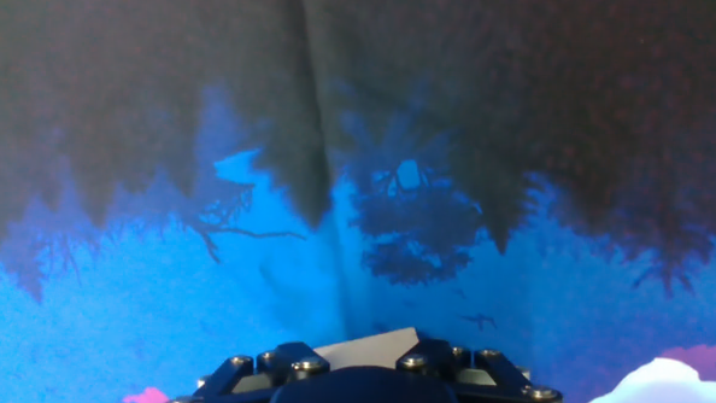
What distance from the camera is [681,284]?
28.7 centimetres

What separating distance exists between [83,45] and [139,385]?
0.175 m

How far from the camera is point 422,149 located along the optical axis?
0.280m

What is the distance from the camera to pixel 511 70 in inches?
10.90

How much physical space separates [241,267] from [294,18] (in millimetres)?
129

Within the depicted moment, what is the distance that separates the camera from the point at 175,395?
0.950 ft

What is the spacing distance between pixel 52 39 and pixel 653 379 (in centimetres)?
35.7

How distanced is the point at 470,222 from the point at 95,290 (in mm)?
196

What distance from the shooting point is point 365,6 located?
0.274 m

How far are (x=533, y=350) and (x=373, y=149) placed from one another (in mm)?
137

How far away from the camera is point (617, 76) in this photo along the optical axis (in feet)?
0.911

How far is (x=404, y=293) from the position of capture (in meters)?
0.286

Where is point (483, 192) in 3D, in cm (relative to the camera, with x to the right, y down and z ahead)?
(6.6, -0.5, 28.2)

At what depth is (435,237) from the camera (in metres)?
0.284

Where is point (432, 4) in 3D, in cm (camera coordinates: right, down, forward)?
(3.8, -10.0, 27.4)

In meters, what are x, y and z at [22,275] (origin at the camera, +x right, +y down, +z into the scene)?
(-0.171, 0.038, 0.284)

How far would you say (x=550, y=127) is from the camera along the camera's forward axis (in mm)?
279

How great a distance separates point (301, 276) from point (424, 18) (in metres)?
0.147
